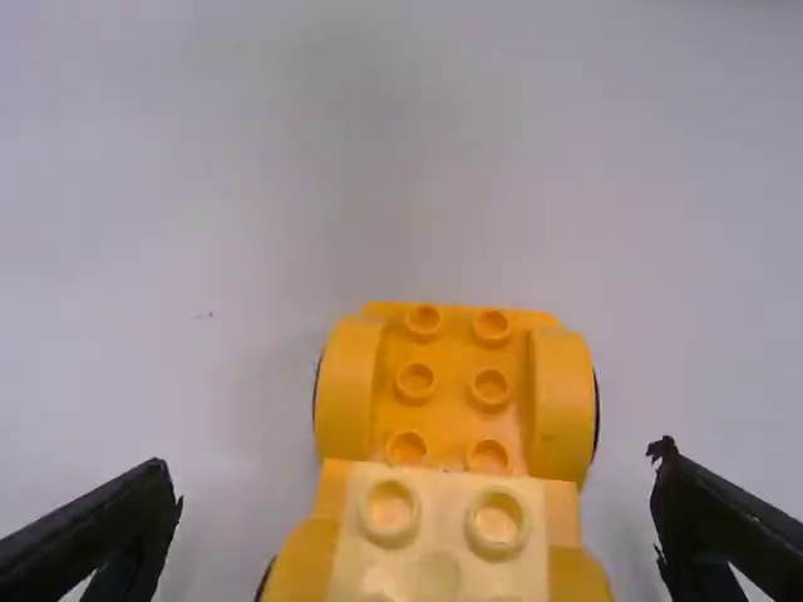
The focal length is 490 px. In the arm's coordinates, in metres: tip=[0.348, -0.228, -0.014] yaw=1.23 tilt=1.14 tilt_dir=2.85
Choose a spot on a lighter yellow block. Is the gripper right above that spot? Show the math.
Lighter yellow block: pixel (439, 541)
Spot straight below the gripper: (414, 483)
Error right in the picture ≈ 0.005 m
Error up in the picture ≈ -0.014 m
Picture right, in the arm's axes = (cos(yaw), sin(yaw)) = (cos(1.23), sin(1.23)) = (0.334, 0.942)
Picture up, in the arm's axes = (-sin(yaw), cos(yaw)) = (-0.942, 0.334)
Move = error right × picture right + error up × picture up = 0.005 × (0.334, 0.942) + (-0.014) × (-0.942, 0.334) = (0.015, 0.000) m
Target = tip + move = (0.348, -0.228) + (0.015, 0.000) = (0.363, -0.228) m
Distance to move = √(0.015² + 0.000²) = 0.015 m
Lined up (within 0.02 m)? 0.015 < 0.02, so yes
